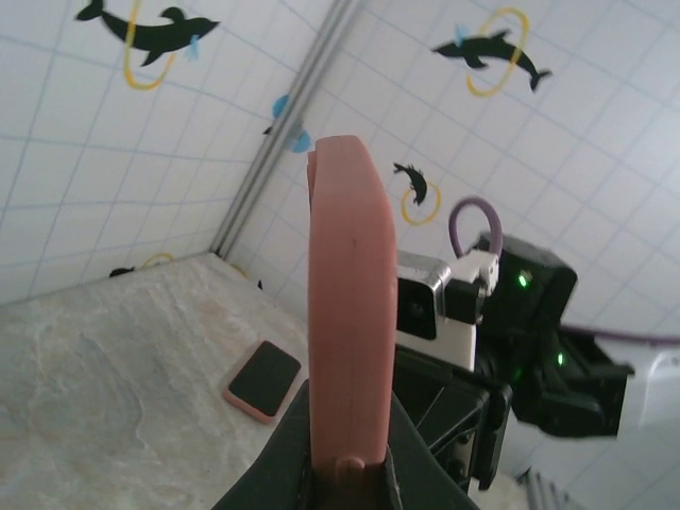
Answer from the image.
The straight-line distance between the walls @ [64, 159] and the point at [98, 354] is 21.6 centimeters.
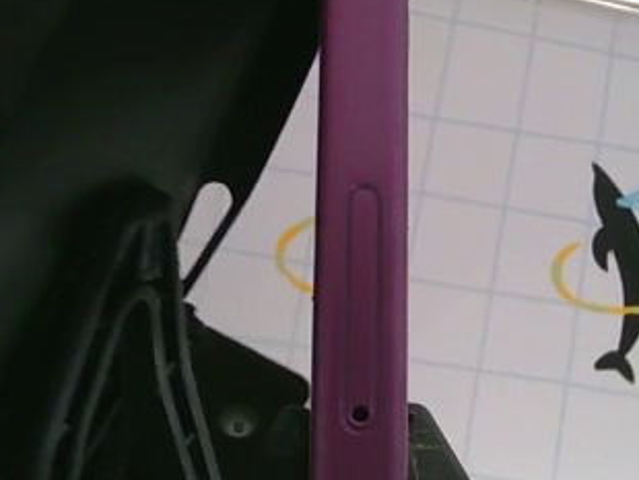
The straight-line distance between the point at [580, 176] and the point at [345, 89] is 68.1 centimeters.
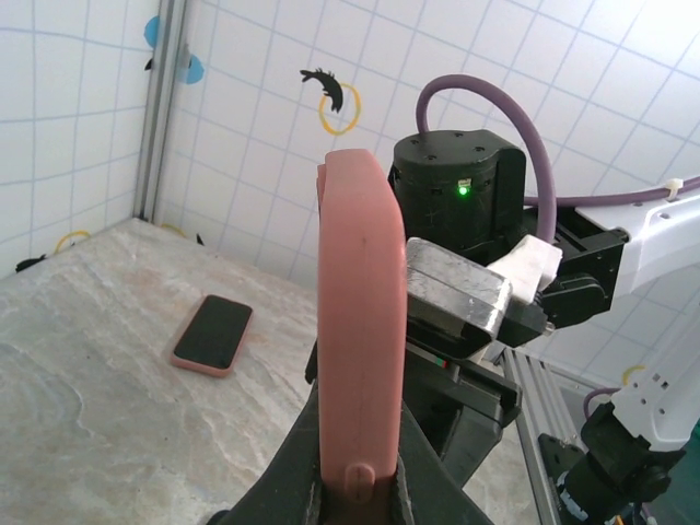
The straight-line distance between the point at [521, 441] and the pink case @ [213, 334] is 45.4 centimeters.
